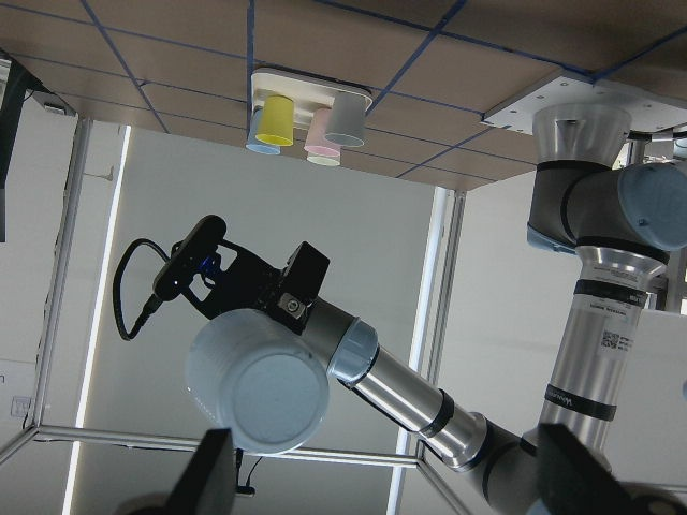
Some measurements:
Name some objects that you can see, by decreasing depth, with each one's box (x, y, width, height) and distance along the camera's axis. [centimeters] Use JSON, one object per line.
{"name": "pink cup", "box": [304, 108, 37, 50], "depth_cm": 102.3}
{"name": "yellow cup", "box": [255, 95, 39, 51], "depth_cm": 99.3}
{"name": "white tray", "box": [251, 68, 121, 62], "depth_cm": 95.2}
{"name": "gray cup", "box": [325, 91, 41, 56], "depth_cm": 89.4}

